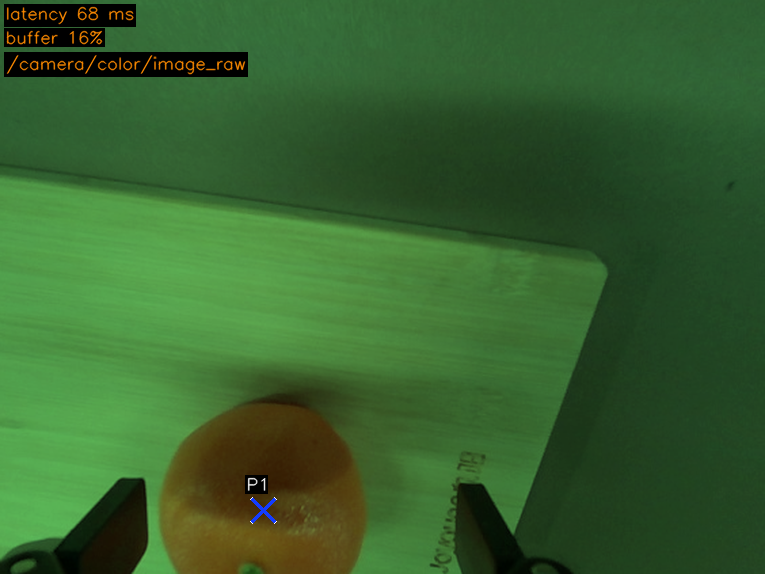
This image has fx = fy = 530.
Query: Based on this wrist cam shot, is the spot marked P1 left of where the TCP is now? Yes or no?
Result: yes
